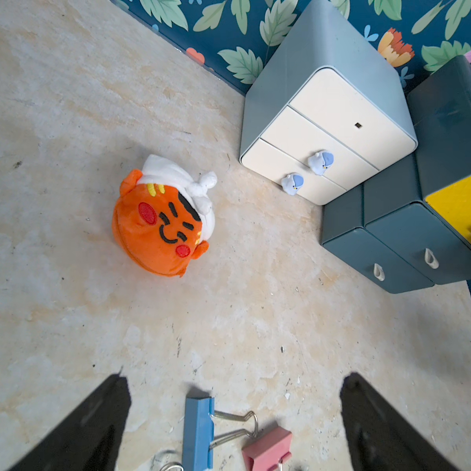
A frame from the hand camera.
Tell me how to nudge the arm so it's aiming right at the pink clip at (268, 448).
right: 28mm, down: 199mm
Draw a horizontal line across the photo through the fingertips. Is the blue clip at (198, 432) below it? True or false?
true
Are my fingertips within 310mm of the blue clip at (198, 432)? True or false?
true
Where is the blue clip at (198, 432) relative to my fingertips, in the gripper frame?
left: 36mm, down: 157mm, forward: 70mm
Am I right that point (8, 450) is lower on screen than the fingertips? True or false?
true
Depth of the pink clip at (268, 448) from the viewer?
255mm
